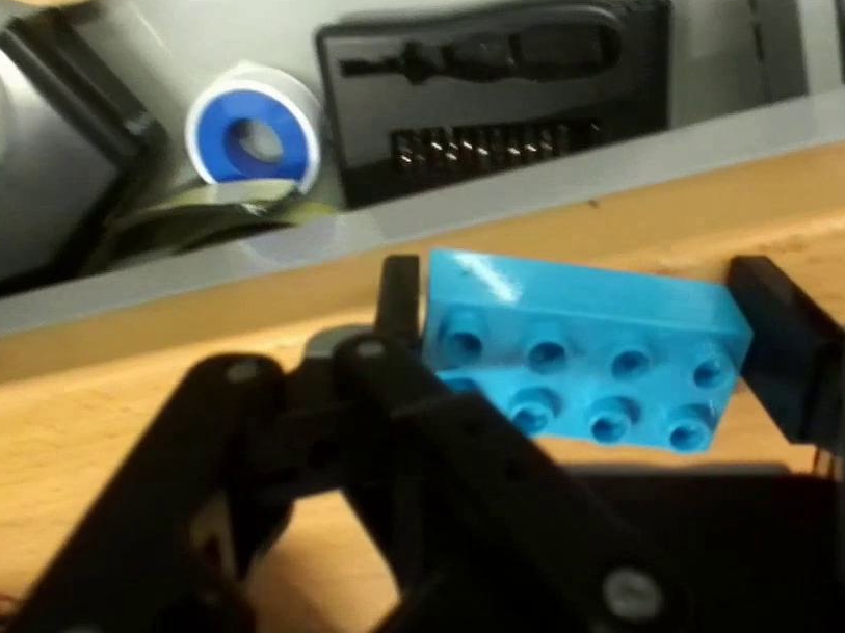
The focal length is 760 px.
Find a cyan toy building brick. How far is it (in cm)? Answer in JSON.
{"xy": [588, 342], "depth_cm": 15.0}
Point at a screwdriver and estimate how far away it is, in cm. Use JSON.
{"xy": [492, 56], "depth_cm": 28.3}
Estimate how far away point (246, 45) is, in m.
0.311
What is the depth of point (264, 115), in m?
0.308
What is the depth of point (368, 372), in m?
0.114
